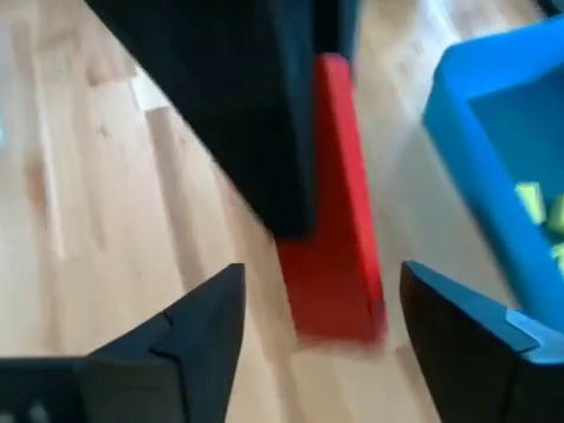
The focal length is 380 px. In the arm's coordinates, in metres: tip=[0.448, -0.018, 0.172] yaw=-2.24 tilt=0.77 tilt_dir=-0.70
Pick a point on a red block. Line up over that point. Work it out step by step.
Red block: pixel (328, 262)
Going straight down, the gripper lands at: (327, 277)
Gap right in the image: about -0.001 m
Gap up in the image: about 0.001 m
Image right, in the arm's axes = (cos(yaw), sin(yaw)) = (cos(-2.24), sin(-2.24)) = (-0.620, -0.784)
Image up, in the arm's axes = (-sin(yaw), cos(yaw)) = (0.784, -0.620)
Move = gap right * image right + gap up * image up = -0.001 * (-0.620, -0.784) + 0.001 * (0.784, -0.620) = (0.001, 0.000) m
Target = tip + move = (0.448, -0.018) + (0.001, 0.000) = (0.449, -0.018) m
Distance to move = sqrt(0.001^2 + 0.000^2) = 0.001 m
Lined up already (within 0.02 m)? 0.001 < 0.02, so yes
